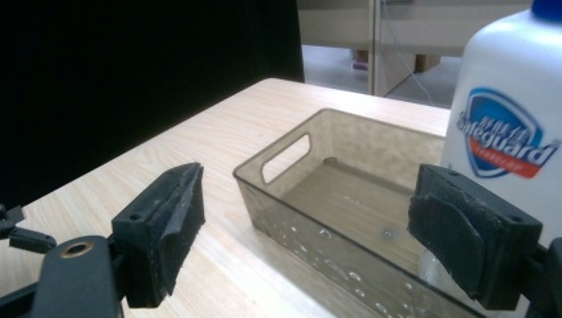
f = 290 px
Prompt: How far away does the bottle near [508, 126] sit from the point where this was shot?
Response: ~11.1 centimetres

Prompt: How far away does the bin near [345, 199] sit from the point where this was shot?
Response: ~33.3 centimetres

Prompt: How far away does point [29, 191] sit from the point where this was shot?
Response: ~106.2 centimetres

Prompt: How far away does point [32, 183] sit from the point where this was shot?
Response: ~105.7 centimetres

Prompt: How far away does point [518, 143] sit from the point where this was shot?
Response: ~10.9 centimetres

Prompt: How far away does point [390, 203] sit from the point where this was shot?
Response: ~31.7 centimetres

